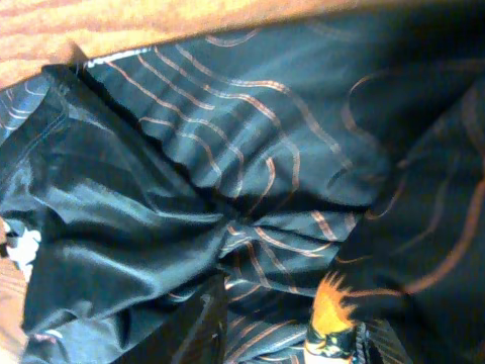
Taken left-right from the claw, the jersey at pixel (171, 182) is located 6 centimeters left.
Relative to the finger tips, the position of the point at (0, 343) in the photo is lower.
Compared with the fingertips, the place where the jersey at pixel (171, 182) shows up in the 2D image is higher.
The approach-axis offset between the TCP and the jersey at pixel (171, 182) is 8 centimeters.
